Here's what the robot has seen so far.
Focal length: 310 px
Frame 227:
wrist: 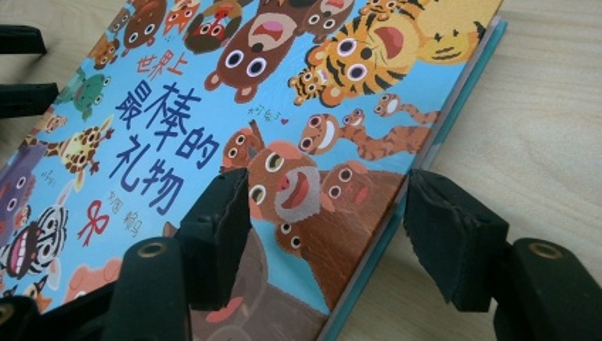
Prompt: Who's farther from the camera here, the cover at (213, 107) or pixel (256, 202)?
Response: The cover at (213, 107).

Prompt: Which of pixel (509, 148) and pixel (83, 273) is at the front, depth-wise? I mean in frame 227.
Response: Pixel (509, 148).

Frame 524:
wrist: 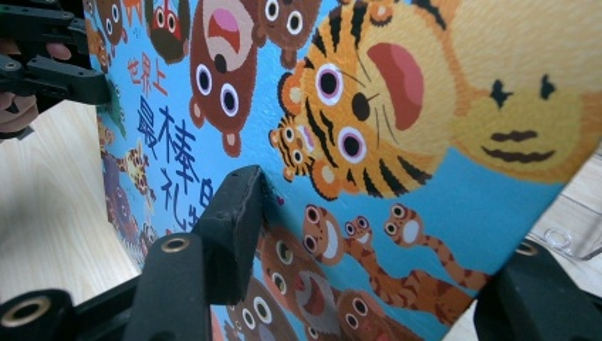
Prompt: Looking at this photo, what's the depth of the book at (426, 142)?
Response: About 6.1 cm.

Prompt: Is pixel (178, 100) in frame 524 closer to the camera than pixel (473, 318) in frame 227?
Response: No.

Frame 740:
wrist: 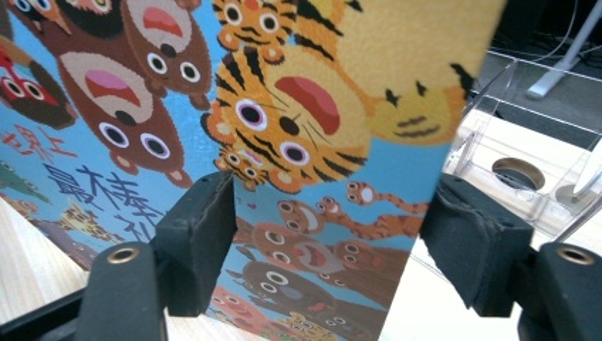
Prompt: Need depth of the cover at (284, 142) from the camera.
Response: About 8.0 cm.

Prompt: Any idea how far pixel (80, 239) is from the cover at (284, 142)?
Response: About 22.8 cm.

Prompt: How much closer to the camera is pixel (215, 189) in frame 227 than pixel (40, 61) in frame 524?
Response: 10.1 cm.

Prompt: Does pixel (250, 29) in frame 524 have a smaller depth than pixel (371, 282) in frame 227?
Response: Yes.

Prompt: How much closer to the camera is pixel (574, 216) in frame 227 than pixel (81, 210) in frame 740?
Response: 8.7 cm.

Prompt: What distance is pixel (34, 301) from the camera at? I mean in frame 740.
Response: About 27.3 cm.

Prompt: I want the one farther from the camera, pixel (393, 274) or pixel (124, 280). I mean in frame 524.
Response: Pixel (124, 280).

